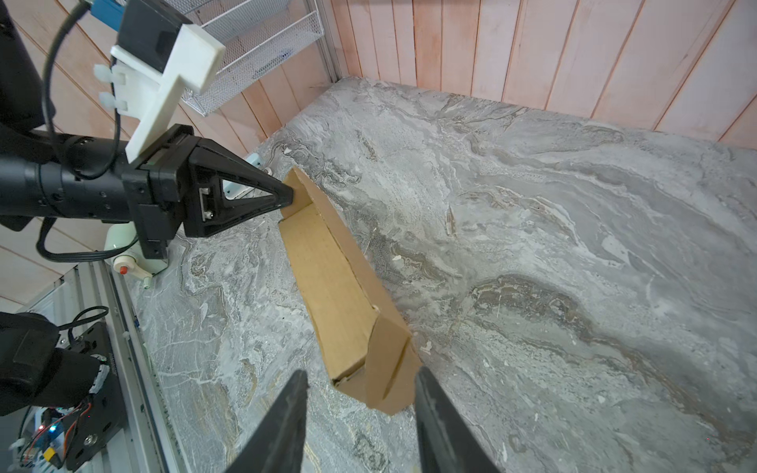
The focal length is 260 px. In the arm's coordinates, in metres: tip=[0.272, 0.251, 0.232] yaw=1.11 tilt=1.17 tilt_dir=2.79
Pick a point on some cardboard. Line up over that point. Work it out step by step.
Cardboard: at (371, 360)
Going straight down, the gripper lands at: (421, 439)
Error right in the picture: about -0.013 m
Error up in the picture: about 0.026 m
Picture right, in the arm's axes = (cos(yaw), sin(yaw)) = (cos(1.11), sin(1.11)) = (0.445, 0.896)
Picture up, in the arm's axes = (-sin(yaw), cos(yaw)) = (-0.896, 0.445)
Move = error right * picture right + error up * picture up = -0.013 * (0.445, 0.896) + 0.026 * (-0.896, 0.445) = (-0.029, 0.000) m
Goal = tip + move = (0.272, 0.251) + (-0.029, 0.000) = (0.243, 0.251) m
Distance to move = sqrt((-0.029)^2 + 0.000^2) = 0.029 m
Lined up already (within 0.02 m)? 0.029 >= 0.02, so no
